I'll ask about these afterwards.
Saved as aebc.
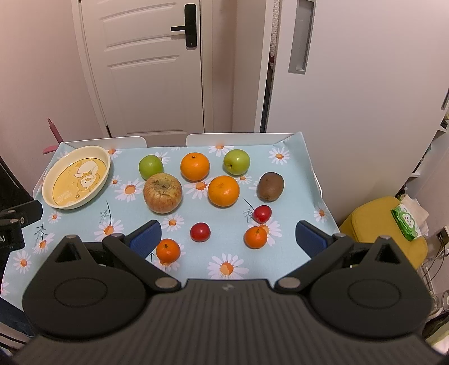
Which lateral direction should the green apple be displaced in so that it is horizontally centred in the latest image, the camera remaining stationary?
right
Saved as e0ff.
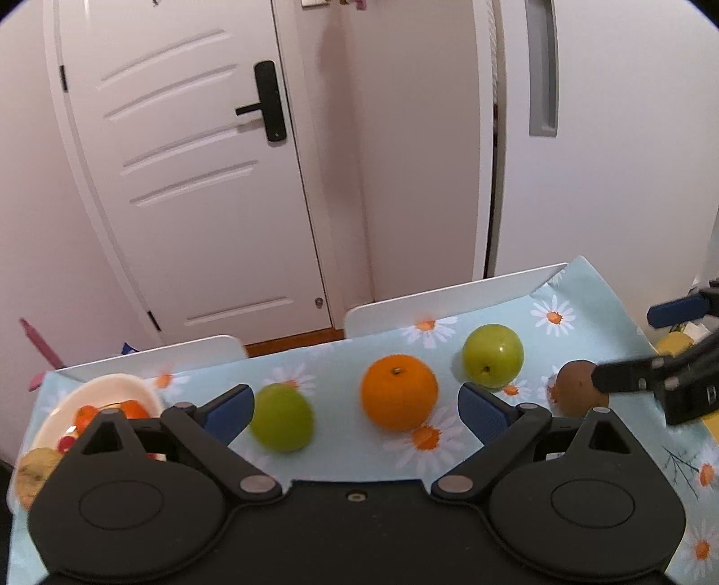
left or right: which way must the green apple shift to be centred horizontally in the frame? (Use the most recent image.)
left
